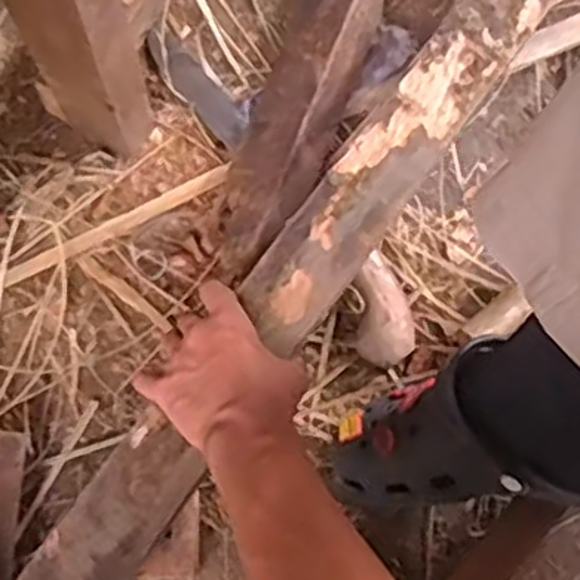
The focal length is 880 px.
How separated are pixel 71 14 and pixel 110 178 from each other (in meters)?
0.257

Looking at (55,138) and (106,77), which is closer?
(106,77)

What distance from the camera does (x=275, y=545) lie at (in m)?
0.413

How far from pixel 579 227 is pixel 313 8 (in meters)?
0.379

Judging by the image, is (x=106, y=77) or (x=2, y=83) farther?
(x=2, y=83)

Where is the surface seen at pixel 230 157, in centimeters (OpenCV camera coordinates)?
(-5.2, -11.5, 76.2)

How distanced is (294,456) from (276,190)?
275 mm

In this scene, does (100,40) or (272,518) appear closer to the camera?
(272,518)

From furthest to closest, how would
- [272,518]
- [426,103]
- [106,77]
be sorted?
[426,103] > [106,77] > [272,518]

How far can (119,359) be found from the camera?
2.366 feet

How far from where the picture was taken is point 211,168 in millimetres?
767

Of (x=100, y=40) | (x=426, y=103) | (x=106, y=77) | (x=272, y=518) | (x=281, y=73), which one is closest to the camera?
(x=272, y=518)

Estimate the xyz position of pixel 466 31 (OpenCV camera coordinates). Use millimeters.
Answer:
(137, -200, 681)

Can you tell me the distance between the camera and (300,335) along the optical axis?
0.615m

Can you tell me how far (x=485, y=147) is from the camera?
79.5 centimetres

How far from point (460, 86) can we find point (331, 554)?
0.401m

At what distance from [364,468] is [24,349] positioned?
11.66 inches

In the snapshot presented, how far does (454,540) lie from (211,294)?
28.2 centimetres

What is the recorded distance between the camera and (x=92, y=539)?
567 mm

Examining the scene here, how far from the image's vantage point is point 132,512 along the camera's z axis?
0.576 meters

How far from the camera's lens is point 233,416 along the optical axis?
51.6 cm

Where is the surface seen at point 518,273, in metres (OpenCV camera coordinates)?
(0.136, -0.010, 0.523)

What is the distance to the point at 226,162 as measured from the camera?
0.768m
